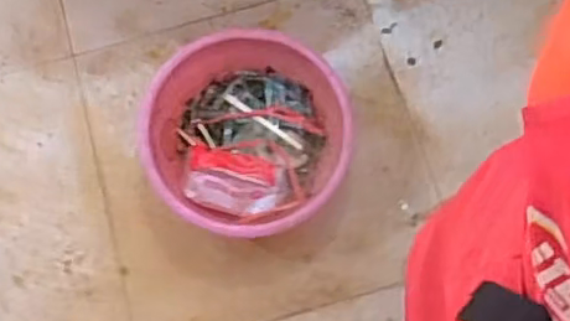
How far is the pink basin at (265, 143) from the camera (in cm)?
138.6
